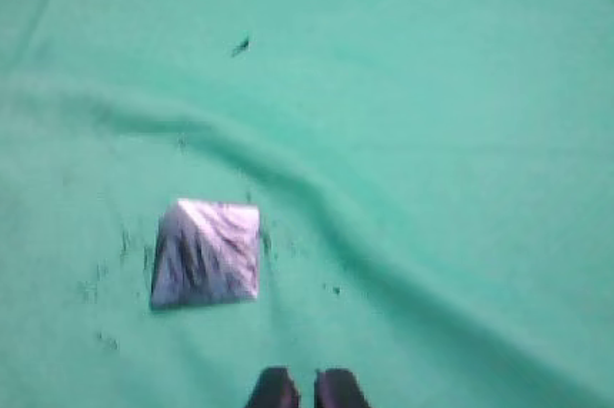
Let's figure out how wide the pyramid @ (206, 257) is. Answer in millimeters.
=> 56 mm
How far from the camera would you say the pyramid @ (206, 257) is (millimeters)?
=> 370 mm
